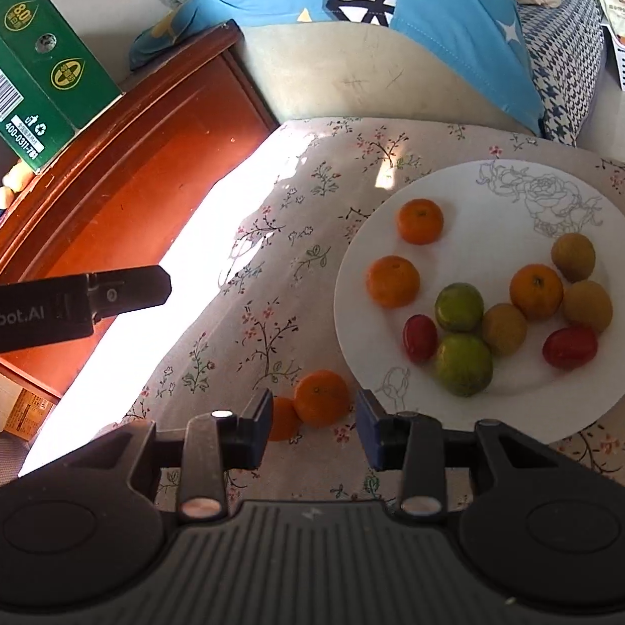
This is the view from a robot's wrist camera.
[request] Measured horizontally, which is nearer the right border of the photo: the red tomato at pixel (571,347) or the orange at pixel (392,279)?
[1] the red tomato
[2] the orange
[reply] [1]
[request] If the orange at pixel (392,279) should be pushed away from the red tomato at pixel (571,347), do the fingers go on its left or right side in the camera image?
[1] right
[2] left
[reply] [1]
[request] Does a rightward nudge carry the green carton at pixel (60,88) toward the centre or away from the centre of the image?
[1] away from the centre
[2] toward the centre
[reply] [2]
